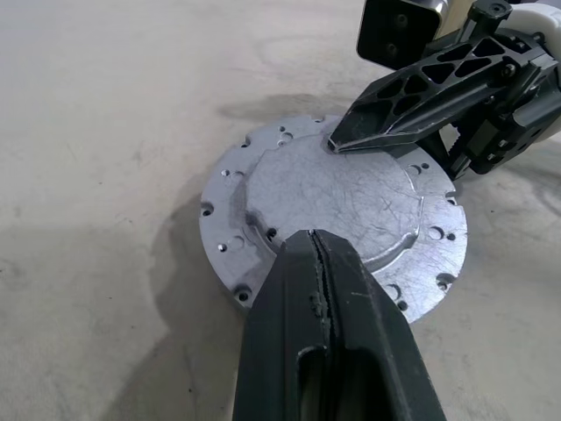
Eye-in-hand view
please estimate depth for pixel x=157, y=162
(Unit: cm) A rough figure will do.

18 cm.

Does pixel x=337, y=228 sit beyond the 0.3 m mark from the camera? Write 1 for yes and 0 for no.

0

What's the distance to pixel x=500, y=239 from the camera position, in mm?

181 mm.

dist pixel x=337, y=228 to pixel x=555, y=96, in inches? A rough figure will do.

4 in.

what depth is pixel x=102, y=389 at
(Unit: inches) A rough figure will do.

4 in.

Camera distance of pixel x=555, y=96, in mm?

137 mm.

